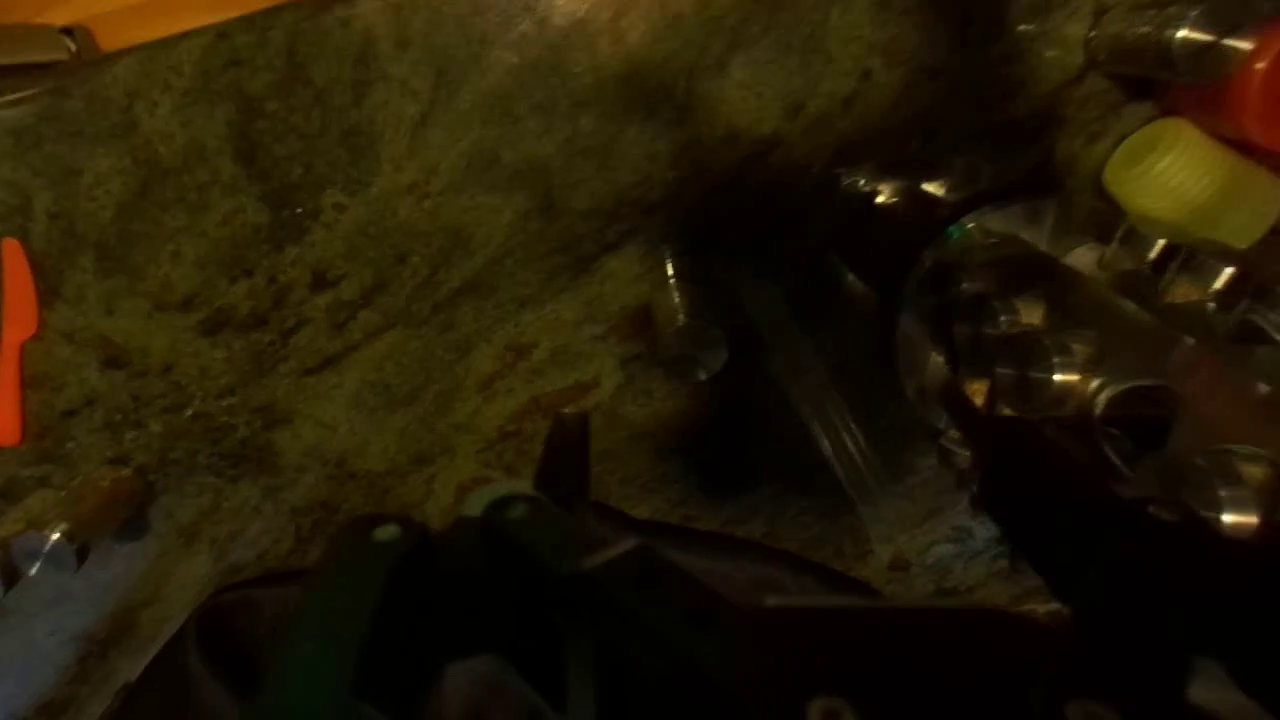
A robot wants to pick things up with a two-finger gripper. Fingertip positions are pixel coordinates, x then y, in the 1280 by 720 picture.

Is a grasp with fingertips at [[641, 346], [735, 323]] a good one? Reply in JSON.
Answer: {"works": true}

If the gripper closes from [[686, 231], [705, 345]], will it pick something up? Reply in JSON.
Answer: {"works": false, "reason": "finger_hits_object"}

